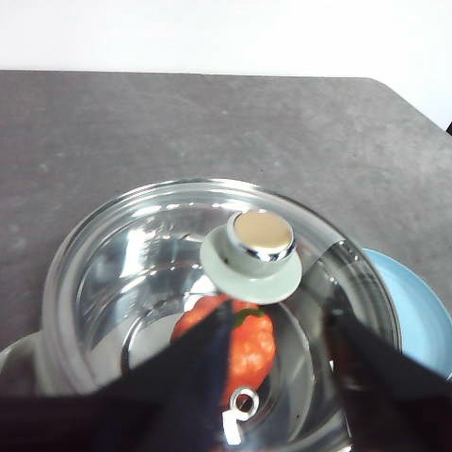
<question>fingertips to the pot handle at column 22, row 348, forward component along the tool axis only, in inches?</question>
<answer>3.7in.</answer>
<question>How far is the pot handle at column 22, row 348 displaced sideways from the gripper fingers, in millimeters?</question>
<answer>Left 150mm.</answer>
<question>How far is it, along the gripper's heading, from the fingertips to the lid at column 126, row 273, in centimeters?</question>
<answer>19.5cm.</answer>
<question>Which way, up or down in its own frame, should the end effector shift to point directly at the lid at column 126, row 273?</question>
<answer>Down.</answer>
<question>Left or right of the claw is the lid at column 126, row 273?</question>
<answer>Left.</answer>
